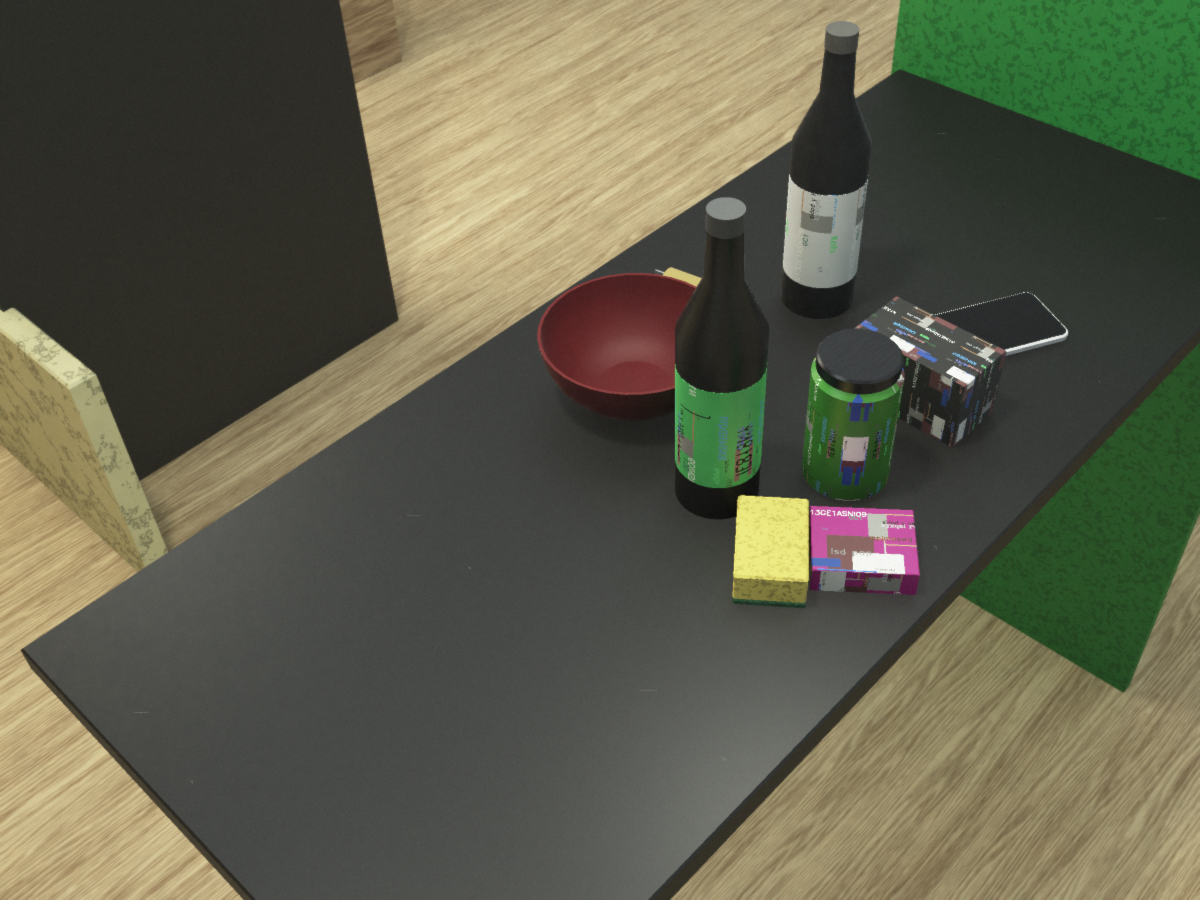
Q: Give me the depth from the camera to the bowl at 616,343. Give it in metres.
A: 1.32
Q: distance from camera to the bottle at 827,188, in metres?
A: 1.25
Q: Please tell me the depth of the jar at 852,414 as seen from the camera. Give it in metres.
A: 1.09
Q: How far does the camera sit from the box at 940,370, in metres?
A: 1.18
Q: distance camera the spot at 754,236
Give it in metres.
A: 1.47
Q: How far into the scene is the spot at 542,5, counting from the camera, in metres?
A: 3.86
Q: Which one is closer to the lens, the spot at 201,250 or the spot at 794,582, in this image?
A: spot at 794,582
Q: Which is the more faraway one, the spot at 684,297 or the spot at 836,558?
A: spot at 684,297
